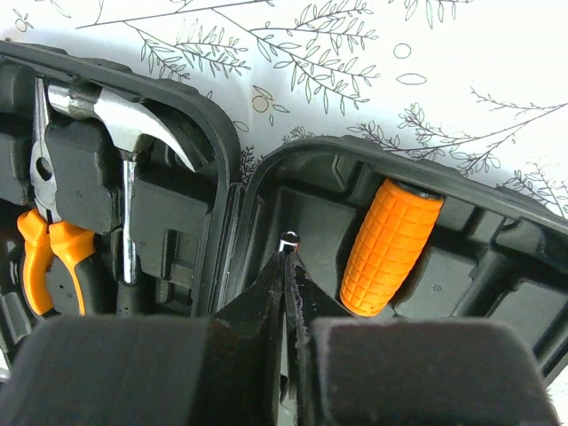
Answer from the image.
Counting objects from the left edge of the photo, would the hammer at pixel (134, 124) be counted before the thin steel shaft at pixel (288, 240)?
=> yes
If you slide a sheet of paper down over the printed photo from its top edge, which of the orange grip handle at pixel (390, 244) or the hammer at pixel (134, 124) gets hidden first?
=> the hammer
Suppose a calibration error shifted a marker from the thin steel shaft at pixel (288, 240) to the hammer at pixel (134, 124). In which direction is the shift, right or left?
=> left
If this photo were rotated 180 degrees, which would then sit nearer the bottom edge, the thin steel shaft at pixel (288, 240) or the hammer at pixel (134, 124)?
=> the hammer
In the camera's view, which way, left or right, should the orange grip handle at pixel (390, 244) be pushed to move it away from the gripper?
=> right
